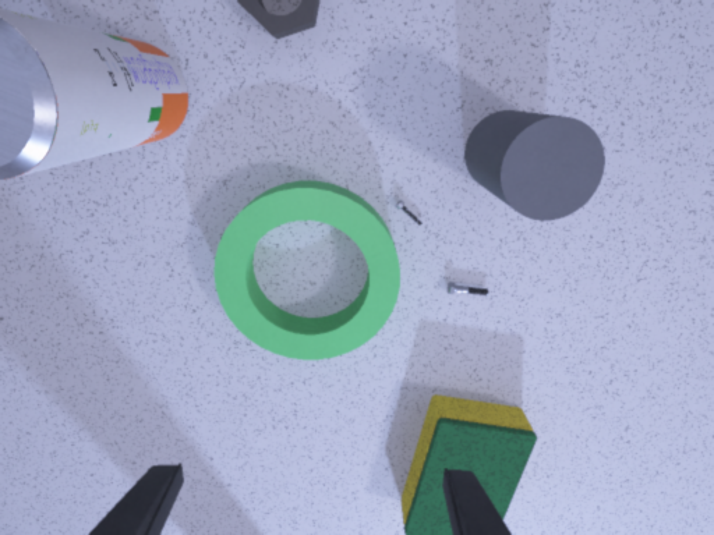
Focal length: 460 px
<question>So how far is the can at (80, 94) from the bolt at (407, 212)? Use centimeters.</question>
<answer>approx. 18 centimeters</answer>
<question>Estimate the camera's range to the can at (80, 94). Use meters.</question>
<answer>approx. 0.16 meters</answer>
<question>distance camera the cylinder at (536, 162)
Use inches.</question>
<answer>approx. 8 inches</answer>
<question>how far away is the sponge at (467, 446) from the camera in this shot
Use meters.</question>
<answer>approx. 0.32 meters</answer>
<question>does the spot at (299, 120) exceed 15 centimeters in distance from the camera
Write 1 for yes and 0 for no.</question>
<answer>1</answer>
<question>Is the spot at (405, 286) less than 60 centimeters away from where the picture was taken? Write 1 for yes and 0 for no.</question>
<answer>1</answer>
